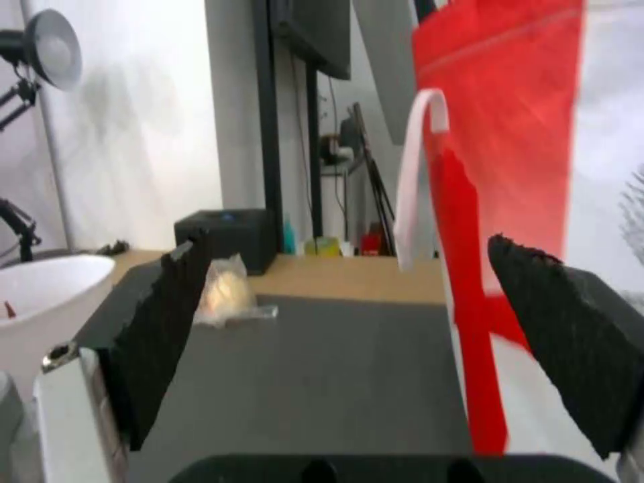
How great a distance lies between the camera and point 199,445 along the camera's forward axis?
1.103 ft

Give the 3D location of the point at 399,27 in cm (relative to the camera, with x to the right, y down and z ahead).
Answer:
(36.1, -76.3, 154.1)

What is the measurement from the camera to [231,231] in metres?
0.71

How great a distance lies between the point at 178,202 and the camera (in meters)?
0.90

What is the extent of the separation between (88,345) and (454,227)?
224mm

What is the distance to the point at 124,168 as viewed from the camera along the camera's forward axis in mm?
921

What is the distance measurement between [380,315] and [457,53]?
15.04 inches

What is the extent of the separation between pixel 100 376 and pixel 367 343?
0.43 meters

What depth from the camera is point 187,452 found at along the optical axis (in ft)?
1.08

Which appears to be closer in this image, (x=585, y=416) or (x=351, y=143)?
(x=585, y=416)

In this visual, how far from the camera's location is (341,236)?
1.99 metres

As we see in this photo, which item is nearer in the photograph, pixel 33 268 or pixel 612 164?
pixel 612 164

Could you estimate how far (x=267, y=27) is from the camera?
86.1cm

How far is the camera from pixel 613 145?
152 millimetres

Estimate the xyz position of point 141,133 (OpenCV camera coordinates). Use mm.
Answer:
(-496, -222, 888)

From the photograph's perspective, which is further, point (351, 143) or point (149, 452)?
point (351, 143)

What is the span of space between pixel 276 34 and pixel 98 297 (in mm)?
620
